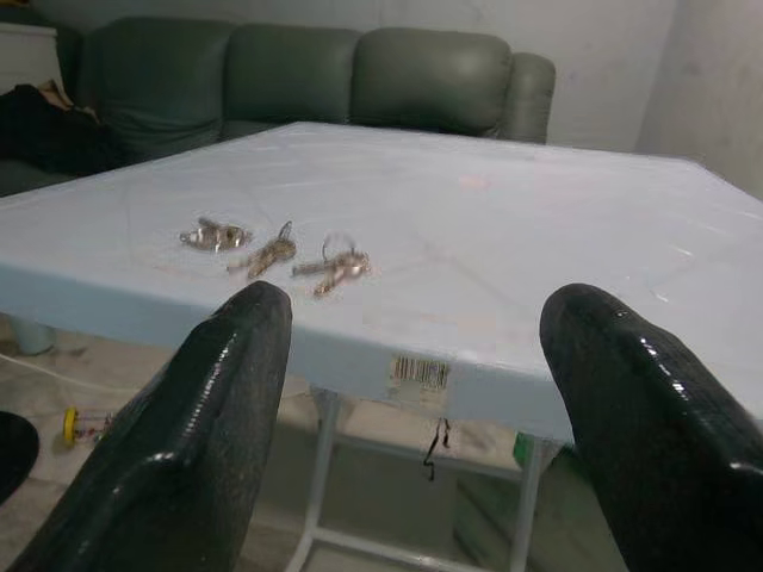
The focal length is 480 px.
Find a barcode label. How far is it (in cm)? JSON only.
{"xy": [425, 372], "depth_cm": 25.1}
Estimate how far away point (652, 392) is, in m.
0.066
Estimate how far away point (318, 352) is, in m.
0.263
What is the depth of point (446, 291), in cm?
30.6
